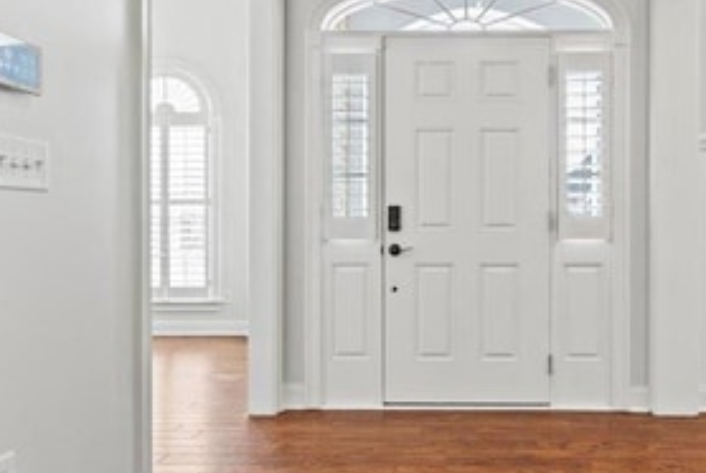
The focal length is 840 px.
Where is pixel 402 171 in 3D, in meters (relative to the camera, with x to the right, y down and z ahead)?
(0.30, -0.37, 4.79)

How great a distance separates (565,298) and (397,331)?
968mm

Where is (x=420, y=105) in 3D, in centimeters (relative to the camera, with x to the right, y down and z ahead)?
(40, -74, 478)

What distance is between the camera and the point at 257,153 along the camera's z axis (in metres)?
4.81

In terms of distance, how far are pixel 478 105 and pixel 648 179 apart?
104 cm

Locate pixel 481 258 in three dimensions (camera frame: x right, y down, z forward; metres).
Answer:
(0.74, 0.12, 4.72)

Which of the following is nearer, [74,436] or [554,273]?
[74,436]

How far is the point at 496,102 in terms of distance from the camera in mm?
4708

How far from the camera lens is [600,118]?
15.1 feet

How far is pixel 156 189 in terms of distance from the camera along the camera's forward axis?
28.9 ft

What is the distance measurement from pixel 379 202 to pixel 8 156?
2780 mm

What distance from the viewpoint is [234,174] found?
8728 mm

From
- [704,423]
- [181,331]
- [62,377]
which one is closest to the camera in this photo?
[62,377]

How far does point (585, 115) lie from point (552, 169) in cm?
36

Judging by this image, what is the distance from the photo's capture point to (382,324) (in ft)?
15.8

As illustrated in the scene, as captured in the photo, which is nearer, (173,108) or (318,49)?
(318,49)

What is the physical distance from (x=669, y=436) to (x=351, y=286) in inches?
75.1

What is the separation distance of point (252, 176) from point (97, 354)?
2.21 meters

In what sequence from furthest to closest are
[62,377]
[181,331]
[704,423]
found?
1. [181,331]
2. [704,423]
3. [62,377]

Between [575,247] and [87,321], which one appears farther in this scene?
[575,247]

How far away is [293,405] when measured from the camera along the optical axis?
4.84m

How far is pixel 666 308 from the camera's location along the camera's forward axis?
438cm

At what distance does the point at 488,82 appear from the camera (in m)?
4.72
